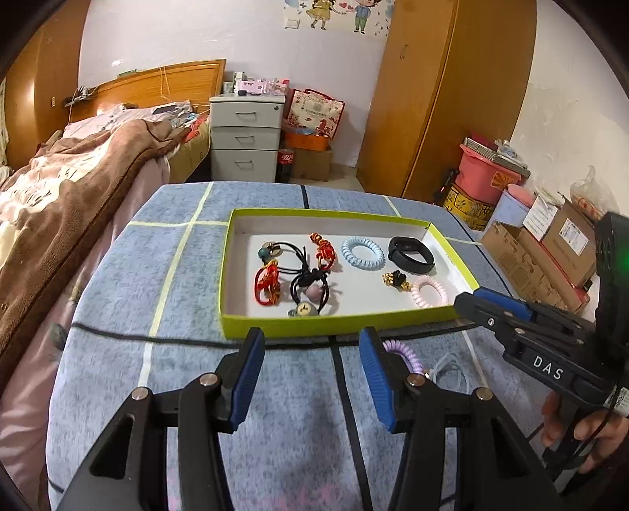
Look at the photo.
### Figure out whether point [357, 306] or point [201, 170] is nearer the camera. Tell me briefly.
Point [357, 306], it seems.

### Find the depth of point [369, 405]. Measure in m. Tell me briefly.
It's 0.161 m away.

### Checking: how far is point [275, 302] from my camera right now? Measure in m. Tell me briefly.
Roughly 0.217 m from the viewpoint.

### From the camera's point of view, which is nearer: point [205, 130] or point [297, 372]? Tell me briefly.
That's point [297, 372].

